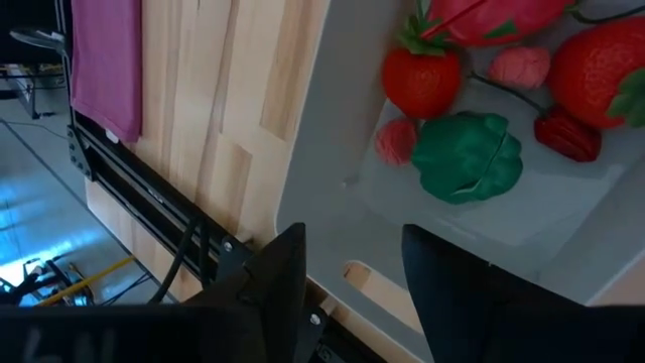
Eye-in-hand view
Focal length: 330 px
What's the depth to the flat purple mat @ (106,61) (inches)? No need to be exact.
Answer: I'd say 14 inches.
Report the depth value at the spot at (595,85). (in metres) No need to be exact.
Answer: Around 0.12 metres.
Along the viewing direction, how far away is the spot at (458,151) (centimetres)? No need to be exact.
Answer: Roughly 15 centimetres.
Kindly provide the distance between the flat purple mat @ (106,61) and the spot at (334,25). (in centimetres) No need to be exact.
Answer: It's about 34 centimetres.
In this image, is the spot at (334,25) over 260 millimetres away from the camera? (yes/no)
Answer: no
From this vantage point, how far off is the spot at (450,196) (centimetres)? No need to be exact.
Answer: Somewhere near 16 centimetres.
